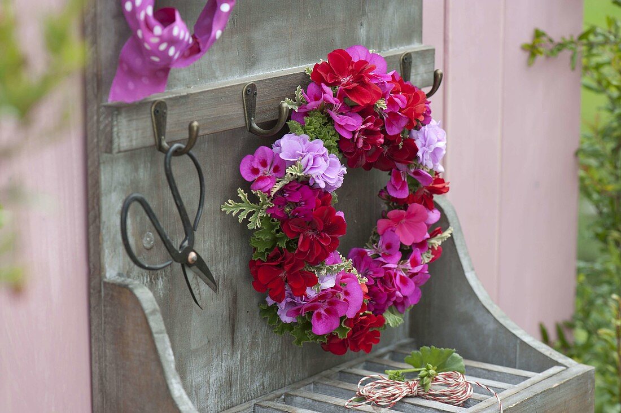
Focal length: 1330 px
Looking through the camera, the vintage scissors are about 120cm away.
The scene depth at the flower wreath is 125cm.
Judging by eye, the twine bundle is 131cm from the camera.
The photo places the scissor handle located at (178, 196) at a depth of 119cm.
